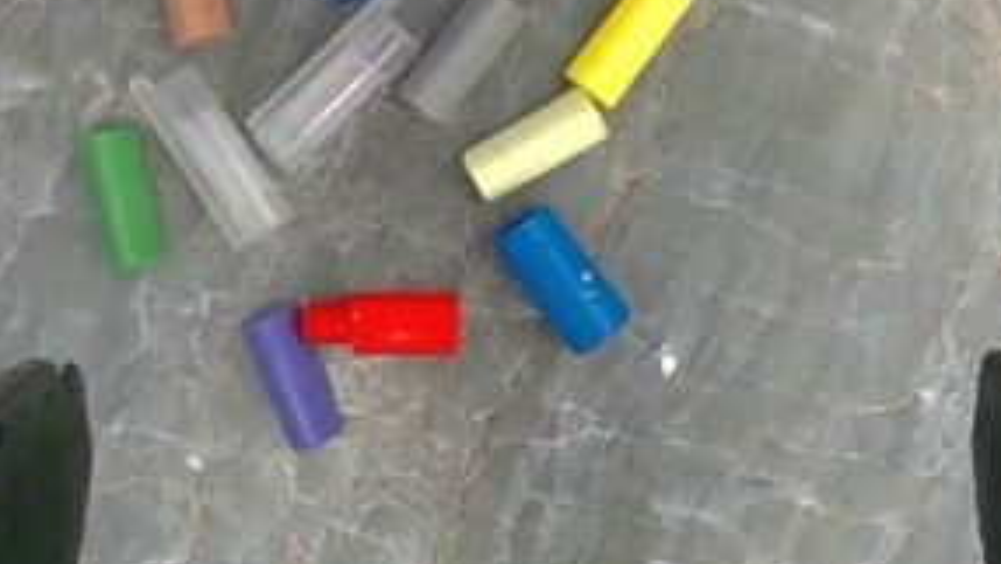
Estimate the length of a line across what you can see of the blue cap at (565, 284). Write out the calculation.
True span ≈ 3.1 cm
Endpoints: (517, 221), (606, 338)
Span in pixels = sqrt((606 - 517)^2 + (338 - 221)^2) = 147 px
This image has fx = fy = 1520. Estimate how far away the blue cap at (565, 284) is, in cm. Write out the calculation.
Distance = focal length * true span / span in pixels = 1520 * 3.1 / 147 = 32.1 cm
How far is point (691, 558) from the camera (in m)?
0.34
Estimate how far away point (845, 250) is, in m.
0.34
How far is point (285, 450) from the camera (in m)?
0.34
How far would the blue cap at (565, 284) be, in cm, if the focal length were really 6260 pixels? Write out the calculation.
Distance = focal length * true span / span in pixels = 6260 * 3.1 / 147 = 132.0 cm
